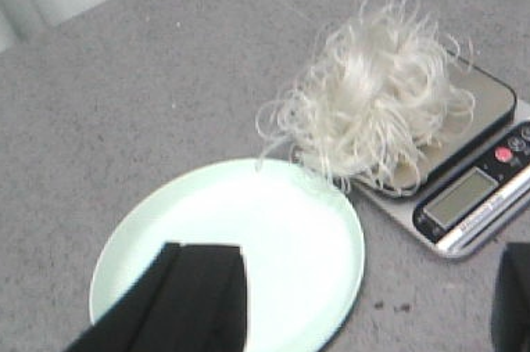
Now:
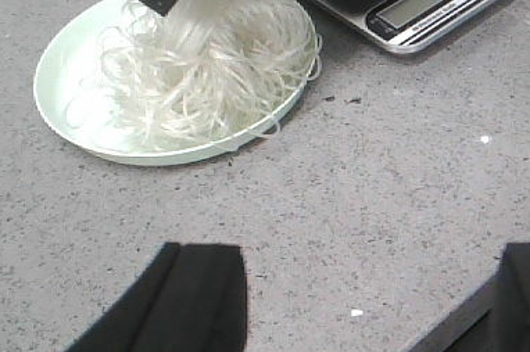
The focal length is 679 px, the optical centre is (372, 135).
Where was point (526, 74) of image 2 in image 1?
out of view
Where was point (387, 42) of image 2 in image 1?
[435, 246]
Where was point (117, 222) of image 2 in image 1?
out of view
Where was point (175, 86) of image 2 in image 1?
hidden
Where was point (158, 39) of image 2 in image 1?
hidden
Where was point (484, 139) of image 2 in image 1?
out of view
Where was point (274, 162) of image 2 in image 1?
out of view
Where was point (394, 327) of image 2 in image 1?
out of view
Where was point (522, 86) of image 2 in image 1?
out of view
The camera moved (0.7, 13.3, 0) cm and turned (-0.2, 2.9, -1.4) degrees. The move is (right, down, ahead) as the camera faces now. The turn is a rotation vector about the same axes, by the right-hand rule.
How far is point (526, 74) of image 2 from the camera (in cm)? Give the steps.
In image 1: out of view, so can't triangulate
Estimated depth ~ 45.2 cm
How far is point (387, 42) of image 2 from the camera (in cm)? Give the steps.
In image 1: (435, 246)
Lens distortion: small
Corrected for the turn = (435, 246) rotated by (0.2, -2.9, 1.4) degrees = (398, 244)
Parallax in y = 244 - 42 = 202 px
Pixels from centre = 244 - 135 = 109 px
Depth = (focal length * move down - pixels from centre * move ahead) / parallax = (679 * 13.3 - 109 * 0) / 202 = (9030.7 - 0) / 202 = 9030.7 / 202 = 44.7 cm
